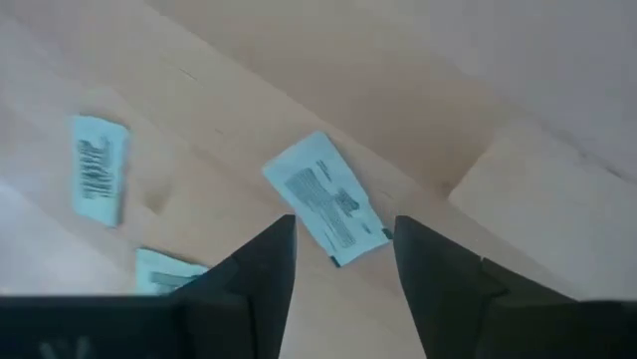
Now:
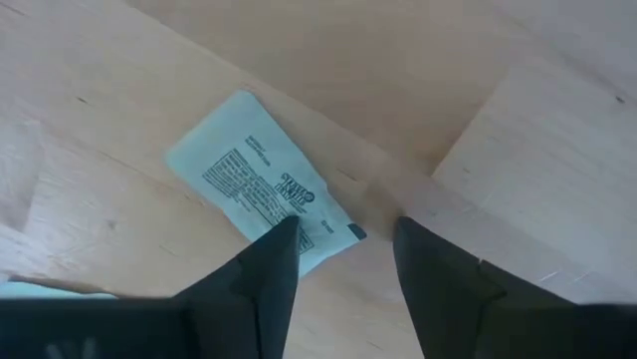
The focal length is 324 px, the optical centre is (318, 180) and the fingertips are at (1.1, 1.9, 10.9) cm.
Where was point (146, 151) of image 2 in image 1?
[249, 164]
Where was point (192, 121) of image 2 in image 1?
[282, 147]
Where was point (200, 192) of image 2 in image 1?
[282, 195]
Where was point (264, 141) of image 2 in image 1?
[329, 164]
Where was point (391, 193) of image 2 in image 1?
[414, 208]
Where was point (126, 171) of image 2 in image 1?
[236, 177]
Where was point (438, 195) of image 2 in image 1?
[449, 212]
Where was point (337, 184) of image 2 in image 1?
[376, 199]
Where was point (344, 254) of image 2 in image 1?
[376, 250]
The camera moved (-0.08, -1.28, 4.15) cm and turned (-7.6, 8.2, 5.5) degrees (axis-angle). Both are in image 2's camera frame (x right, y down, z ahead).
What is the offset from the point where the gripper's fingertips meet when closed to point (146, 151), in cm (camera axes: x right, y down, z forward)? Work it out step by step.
Match in image 1: (249, 164)
Lens distortion: small
With the camera's turn undone = (249, 164) rotated by (7.6, -8.2, -5.5) degrees = (194, 128)
Shift in x = 194 - 146 = 48 px
Pixels from centre = 194 - 318 = -124 px
Depth = (focal length × move right - pixels from centre × move ahead) / shift = (324 × (-0.08) - (-124) × 4.15) / 48 = (-25.92 - (-514.6)) / 48 = 488.68 / 48 = 10.2 cm
Right of the camera = (x - centre x) × depth / focal length = (146 - 318) × 10.2 / 324 = -5.4 cm
Down from the camera = (y - centre y) × depth / focal length = (151 - 180) × 10.2 / 324 = -0.9 cm
Offset = (right, down, depth) - fingertips = (-5.4, -0.9, 10.2) - (1.1, 1.9, 10.9) = (-6.5, -2.8, -0.7) cm
Between the fingers? no
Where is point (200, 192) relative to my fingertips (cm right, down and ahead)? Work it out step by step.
Match in image 1: (282, 195)
Lens distortion: small
With the camera's turn undone = (282, 195) rotated by (7.6, -8.2, -5.5) degrees = (233, 158)
Shift in y = 158 - 192 = -34 px
Pixels from centre = 158 - 180 = -22 px
Depth = (focal length × move down - pixels from centre × move ahead) / shift = (324 × (-1.28) - (-22) × 4.15) / (-34) = (-414.72 - (-91.3)) / (-34) = -323.42 / (-34) = 9.5 cm
Right of the camera = (x - centre x) × depth / focal length = (200 - 318) × 9.5 / 324 = -3.5 cm
Down from the camera = (y - centre y) × depth / focal length = (192 - 180) × 9.5 / 324 = 0.4 cm
Offset = (right, down, depth) - fingertips = (-3.5, 0.4, 9.5) - (1.1, 1.9, 10.9) = (-4.6, -1.5, -1.4) cm
Between the fingers? no
